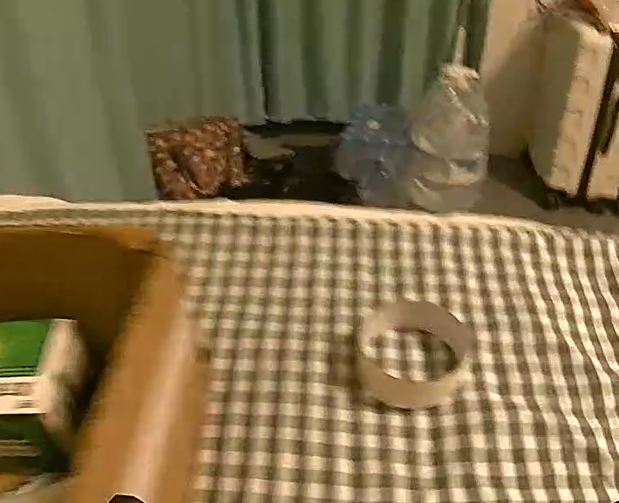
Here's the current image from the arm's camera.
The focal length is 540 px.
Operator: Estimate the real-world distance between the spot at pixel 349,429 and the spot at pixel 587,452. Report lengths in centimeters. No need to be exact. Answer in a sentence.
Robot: The real-world distance between the spot at pixel 349,429 and the spot at pixel 587,452 is approximately 17 cm.
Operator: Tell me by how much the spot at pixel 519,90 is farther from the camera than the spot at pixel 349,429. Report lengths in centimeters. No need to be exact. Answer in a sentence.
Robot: Taking the spot at pixel 349,429 as the reference, the spot at pixel 519,90 is farther away by 150 cm.
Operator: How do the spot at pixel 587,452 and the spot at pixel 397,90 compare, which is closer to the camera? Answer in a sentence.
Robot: Comparing how far the spot at pixel 587,452 and the spot at pixel 397,90 are from the camera, the nearer is the spot at pixel 587,452.
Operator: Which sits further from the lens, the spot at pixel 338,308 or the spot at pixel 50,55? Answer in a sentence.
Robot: Checking the spot at pixel 50,55 against the spot at pixel 338,308, the farther from the camera turns out to be the spot at pixel 50,55.
